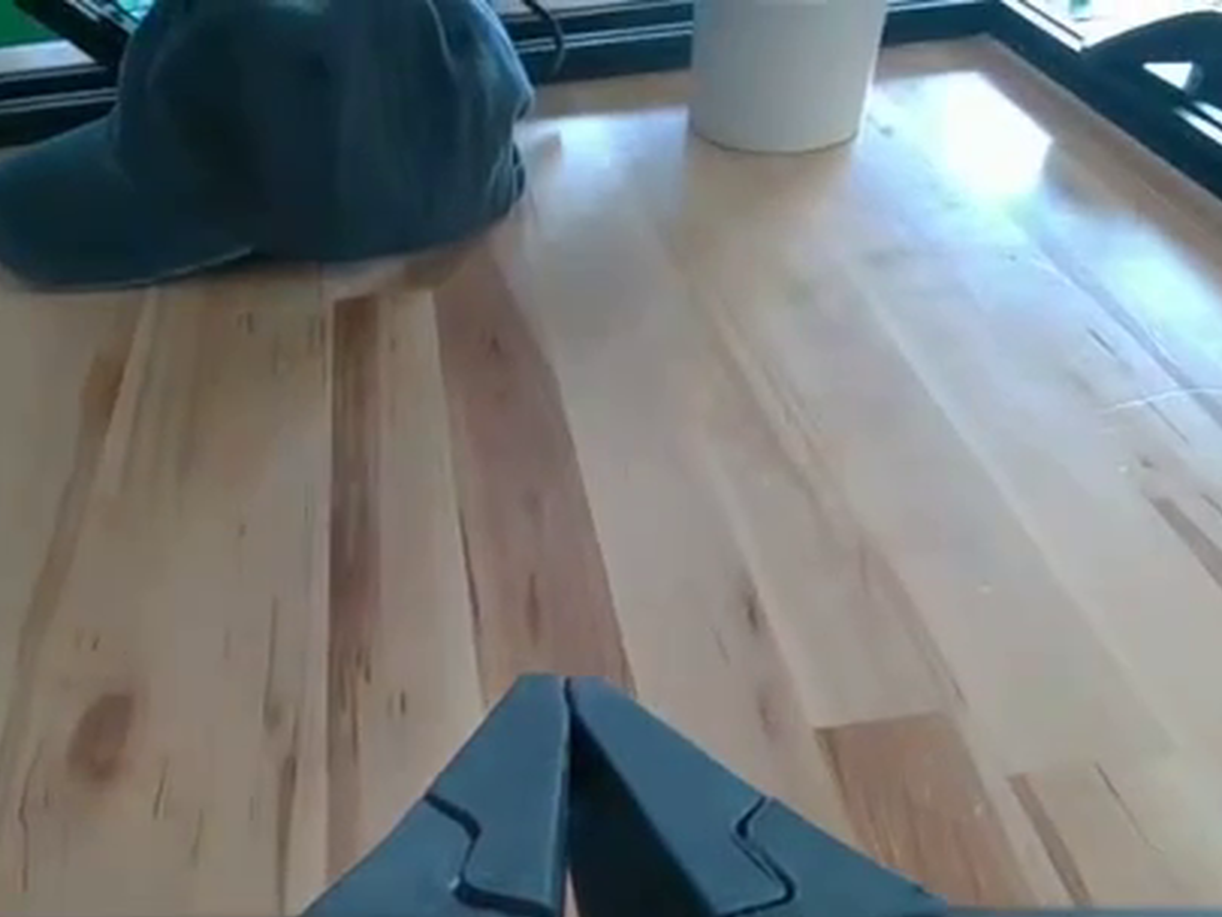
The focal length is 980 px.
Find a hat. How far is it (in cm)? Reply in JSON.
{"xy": [300, 140], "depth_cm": 39.8}
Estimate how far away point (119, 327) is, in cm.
42.0
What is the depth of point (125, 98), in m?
0.42
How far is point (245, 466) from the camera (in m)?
0.35
